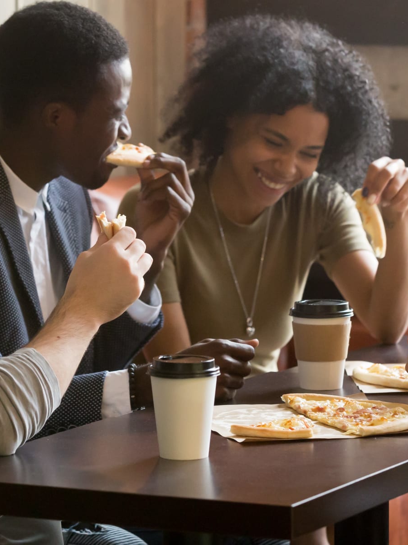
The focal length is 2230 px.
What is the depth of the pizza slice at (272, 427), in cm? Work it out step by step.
Edge pixels: (230, 426), (313, 426)
Physical size ≈ 9.7 cm
Size in the image = 313 - 230 = 83 px
Distance from the camera = focal length * physical size / size in the image = 2230 * 9.7 / 83 = 260.6 cm
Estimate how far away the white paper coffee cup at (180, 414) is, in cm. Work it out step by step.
Edge pixels: (184, 355), (184, 460)
Physical size ≈ 12.0 cm
Size in the image = 460 - 355 = 105 px
Distance from the camera = focal length * physical size / size in the image = 2230 * 12.0 / 105 = 254.9 cm
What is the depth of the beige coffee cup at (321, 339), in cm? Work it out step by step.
Edge pixels: (321, 299), (321, 390)
Physical size ≈ 11.8 cm
Size in the image = 390 - 299 = 91 px
Distance from the camera = focal length * physical size / size in the image = 2230 * 11.8 / 91 = 289.2 cm
